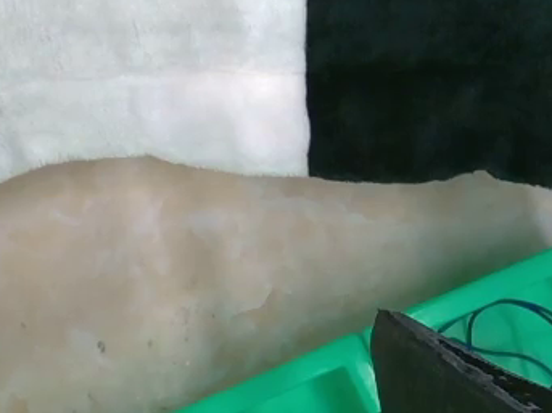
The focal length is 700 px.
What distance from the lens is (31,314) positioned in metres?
0.358

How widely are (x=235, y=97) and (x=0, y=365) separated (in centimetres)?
19.9

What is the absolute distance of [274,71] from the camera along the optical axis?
0.268m

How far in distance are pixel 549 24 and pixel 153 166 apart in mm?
202

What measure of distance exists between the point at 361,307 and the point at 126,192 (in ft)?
0.450

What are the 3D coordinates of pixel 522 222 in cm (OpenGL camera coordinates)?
(12.2, -0.8, -36.8)

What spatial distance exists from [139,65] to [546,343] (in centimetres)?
23.6

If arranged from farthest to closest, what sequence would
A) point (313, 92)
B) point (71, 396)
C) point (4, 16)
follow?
point (71, 396) > point (313, 92) > point (4, 16)

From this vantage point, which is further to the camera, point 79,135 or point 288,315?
point 288,315

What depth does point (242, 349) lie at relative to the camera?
35.5 cm

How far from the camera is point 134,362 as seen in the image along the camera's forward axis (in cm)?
35.3

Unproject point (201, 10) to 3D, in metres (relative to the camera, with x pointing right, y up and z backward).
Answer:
(-0.027, 0.070, -0.250)

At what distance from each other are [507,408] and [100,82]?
212mm

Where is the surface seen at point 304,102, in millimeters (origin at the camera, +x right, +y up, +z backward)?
(10, 40, -272)

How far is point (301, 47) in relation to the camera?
26.2cm

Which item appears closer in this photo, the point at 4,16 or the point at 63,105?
the point at 4,16

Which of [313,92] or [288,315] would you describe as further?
[288,315]

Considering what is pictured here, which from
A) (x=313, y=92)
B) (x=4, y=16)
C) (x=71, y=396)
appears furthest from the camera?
(x=71, y=396)

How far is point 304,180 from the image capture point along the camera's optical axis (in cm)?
37.2

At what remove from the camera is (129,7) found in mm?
246

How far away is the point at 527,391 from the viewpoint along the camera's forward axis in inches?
4.13

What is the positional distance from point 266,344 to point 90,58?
0.563ft

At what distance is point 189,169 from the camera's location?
1.225 ft
